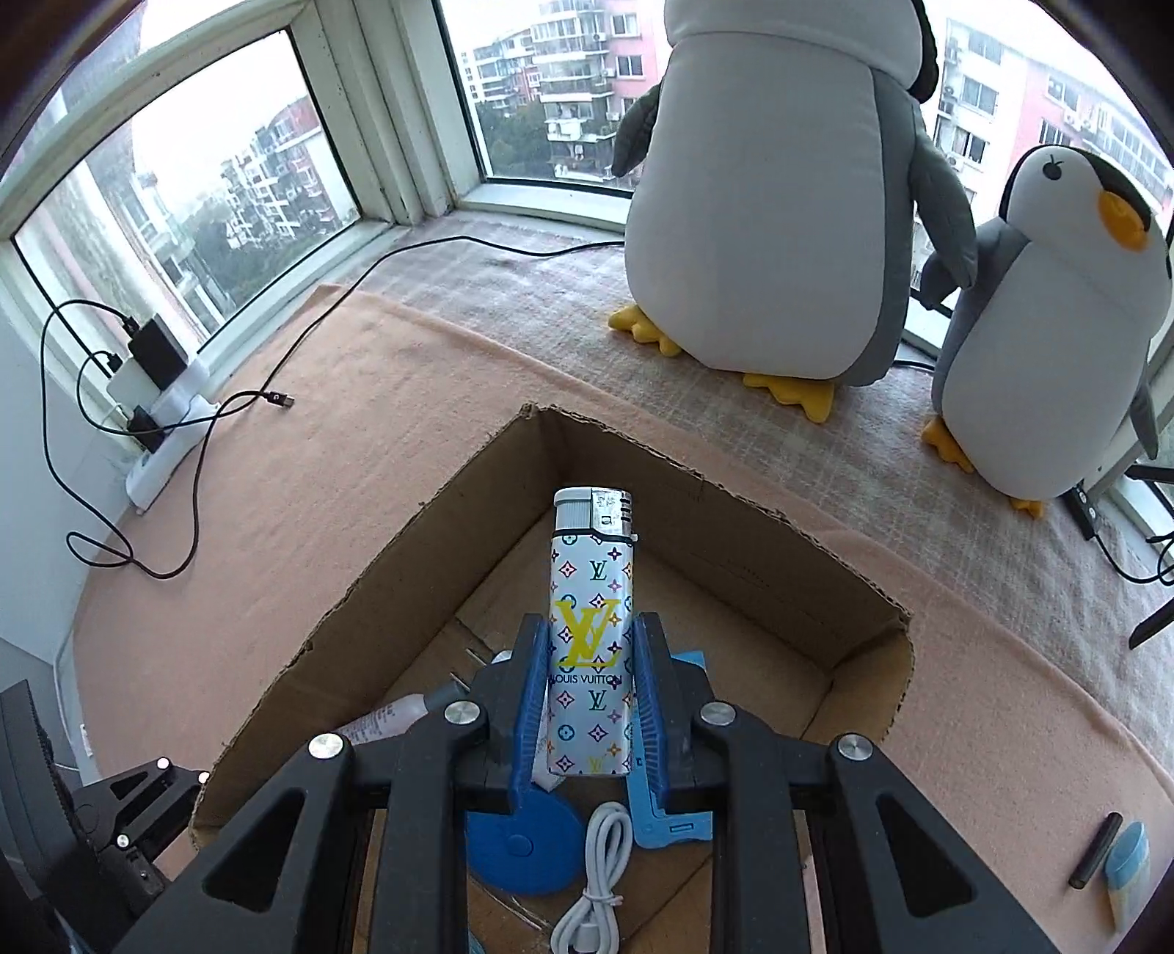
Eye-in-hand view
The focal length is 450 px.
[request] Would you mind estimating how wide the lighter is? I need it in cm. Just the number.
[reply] 2.0
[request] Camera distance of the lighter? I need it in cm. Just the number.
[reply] 10.2
